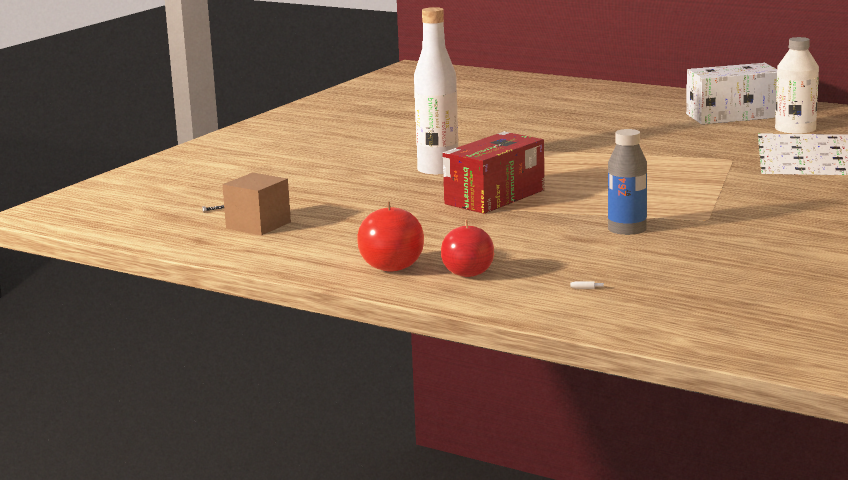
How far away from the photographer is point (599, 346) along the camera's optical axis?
161.9 cm

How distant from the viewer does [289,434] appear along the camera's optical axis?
327.7 cm

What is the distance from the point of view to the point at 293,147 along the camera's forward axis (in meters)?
2.388

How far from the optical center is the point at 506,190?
206.9 centimetres

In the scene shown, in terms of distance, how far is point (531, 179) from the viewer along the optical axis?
2105 millimetres

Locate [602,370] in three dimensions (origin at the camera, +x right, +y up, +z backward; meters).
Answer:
(0.186, -0.136, -1.623)

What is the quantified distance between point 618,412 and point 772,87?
767 millimetres

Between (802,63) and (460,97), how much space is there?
1.955 feet

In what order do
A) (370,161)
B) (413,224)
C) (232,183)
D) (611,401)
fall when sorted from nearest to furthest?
1. (413,224)
2. (232,183)
3. (370,161)
4. (611,401)

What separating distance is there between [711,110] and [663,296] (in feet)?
2.446

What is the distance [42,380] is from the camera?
3.591m

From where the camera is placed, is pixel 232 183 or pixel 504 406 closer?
pixel 232 183

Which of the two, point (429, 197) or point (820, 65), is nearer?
point (429, 197)

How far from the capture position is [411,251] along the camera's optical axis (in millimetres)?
1825

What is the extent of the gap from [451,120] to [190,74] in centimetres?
262.7

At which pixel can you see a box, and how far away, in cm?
[731,93], 241.6 cm

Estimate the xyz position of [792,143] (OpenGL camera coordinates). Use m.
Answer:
(0.544, 0.142, -2.304)

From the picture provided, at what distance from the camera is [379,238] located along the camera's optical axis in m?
1.814
